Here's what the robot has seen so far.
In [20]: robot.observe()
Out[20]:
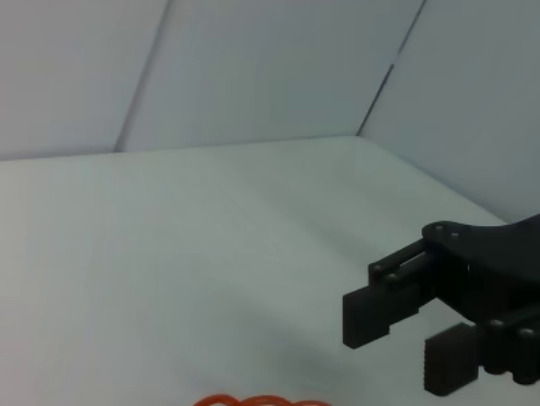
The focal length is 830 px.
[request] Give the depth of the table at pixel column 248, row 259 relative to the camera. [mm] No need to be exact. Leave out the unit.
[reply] 585
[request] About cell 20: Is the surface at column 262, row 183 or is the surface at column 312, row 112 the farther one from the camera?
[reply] surface at column 312, row 112
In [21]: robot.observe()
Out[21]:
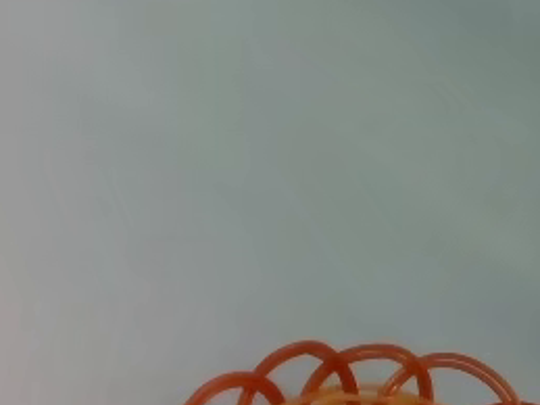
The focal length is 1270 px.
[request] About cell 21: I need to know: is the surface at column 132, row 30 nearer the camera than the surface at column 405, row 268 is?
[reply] No
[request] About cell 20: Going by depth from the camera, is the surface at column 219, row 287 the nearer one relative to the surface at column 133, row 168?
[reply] Yes
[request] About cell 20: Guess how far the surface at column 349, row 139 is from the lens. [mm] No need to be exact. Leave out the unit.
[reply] 951
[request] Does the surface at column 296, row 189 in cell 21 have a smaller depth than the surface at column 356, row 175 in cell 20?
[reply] Yes
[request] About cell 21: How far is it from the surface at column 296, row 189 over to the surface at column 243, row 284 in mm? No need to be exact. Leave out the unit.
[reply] 80
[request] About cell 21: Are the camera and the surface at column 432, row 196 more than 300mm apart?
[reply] Yes
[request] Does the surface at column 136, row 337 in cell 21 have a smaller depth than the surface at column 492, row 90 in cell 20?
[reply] Yes
